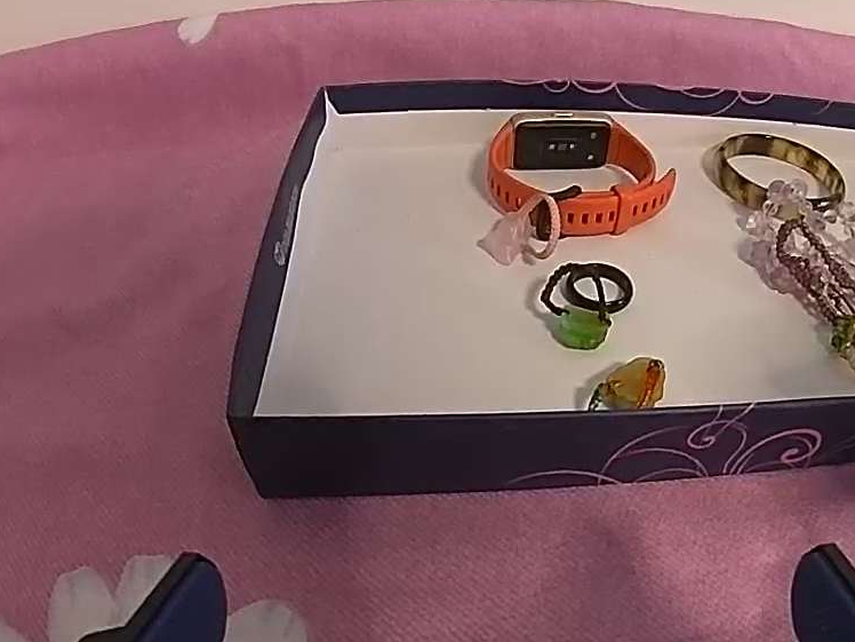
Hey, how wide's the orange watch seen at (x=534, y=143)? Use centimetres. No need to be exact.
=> The orange watch seen at (x=534, y=143): about 7 cm.
